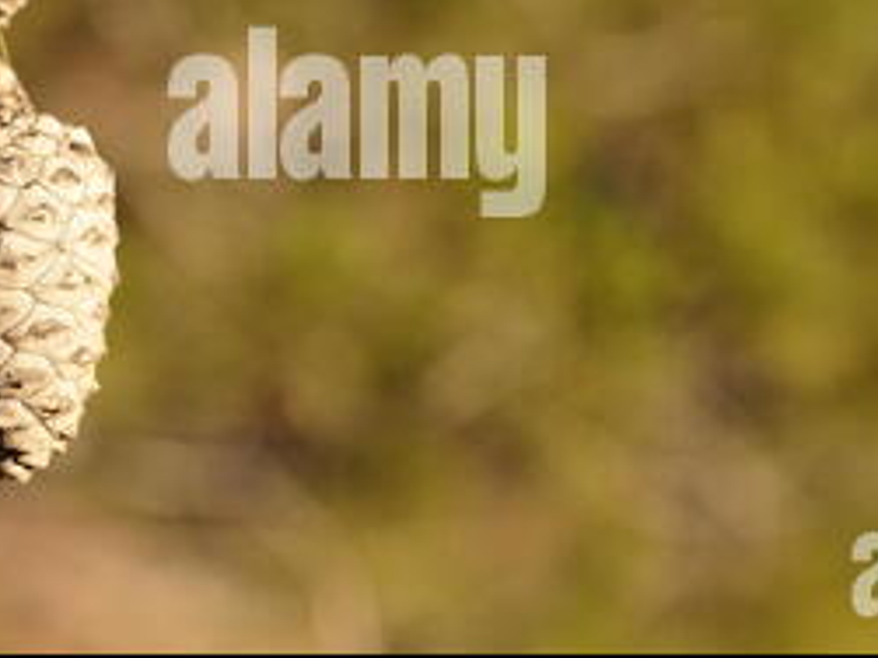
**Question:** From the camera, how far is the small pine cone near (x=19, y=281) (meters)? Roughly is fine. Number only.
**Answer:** 0.41

